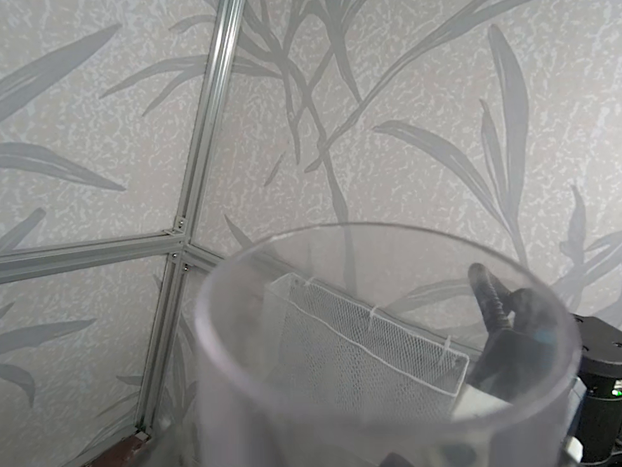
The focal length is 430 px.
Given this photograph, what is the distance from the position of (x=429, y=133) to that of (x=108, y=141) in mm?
513

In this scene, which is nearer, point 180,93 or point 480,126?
point 480,126

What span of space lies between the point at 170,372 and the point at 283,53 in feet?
2.178

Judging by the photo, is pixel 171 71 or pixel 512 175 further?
pixel 171 71

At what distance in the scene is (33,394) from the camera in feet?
2.451

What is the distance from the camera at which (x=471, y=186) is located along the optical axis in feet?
2.171

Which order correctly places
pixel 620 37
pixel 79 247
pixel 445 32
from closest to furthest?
pixel 620 37
pixel 445 32
pixel 79 247

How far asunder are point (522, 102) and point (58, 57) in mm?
659

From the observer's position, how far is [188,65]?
78.7 cm

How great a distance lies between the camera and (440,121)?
673 mm

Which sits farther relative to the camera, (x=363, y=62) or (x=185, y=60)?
(x=185, y=60)

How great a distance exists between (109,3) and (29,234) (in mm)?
327

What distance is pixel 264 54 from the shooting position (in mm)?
805

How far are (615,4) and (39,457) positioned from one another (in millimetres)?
1130

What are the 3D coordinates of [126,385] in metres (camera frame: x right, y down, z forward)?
(-0.370, 0.289, 0.928)

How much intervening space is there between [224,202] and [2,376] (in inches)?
16.70

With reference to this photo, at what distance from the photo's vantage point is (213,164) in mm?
879

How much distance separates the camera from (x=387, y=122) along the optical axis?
28.06 inches

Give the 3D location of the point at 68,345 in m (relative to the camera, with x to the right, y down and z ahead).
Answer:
(-0.403, 0.174, 0.772)

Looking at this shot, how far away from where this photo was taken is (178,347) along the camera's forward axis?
94.9 centimetres

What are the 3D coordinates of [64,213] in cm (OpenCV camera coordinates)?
(-36.8, -2.9, 68.4)

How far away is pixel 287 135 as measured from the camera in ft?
2.624

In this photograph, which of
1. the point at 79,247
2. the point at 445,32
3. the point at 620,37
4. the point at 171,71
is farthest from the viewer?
the point at 171,71
